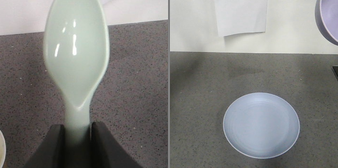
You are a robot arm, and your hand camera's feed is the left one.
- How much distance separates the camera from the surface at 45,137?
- Roughly 101 mm from the viewpoint.
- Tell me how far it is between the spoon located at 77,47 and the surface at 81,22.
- Around 14 mm, point to point.
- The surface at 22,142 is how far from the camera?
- The camera is 369 mm from the surface at 22,142.
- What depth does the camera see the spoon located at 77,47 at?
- Depth: 124 mm.
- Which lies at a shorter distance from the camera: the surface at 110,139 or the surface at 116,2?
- The surface at 110,139 is closer.
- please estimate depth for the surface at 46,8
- 475 mm from the camera.
